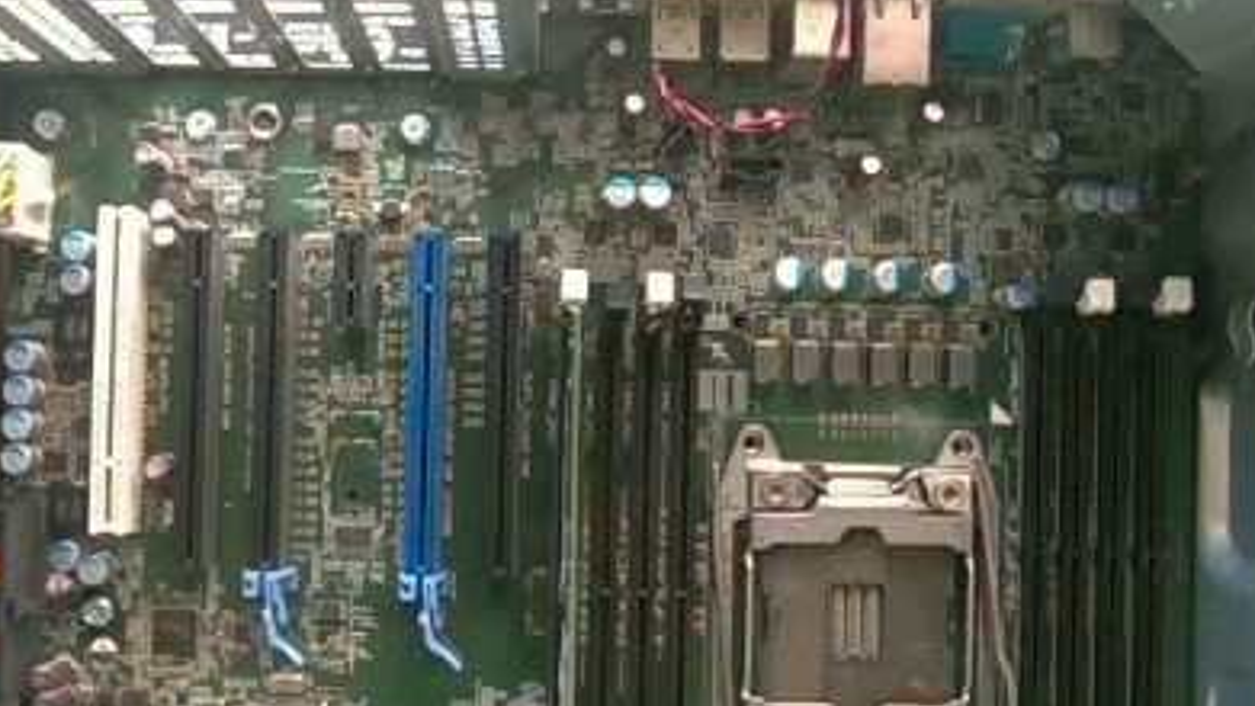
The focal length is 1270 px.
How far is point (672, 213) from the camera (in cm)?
34.4
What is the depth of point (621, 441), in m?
0.340
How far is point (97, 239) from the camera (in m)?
0.332
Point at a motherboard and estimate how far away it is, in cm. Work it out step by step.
Pixel: (572, 489)
Edges: (52, 529), (1189, 529)
Size in the image = 1189 - 52 = 1137 px
True size ≈ 30.7 cm
Distance from the camera = focal length * true size / size in the image = 1270 * 30.7 / 1137 = 34.3 cm
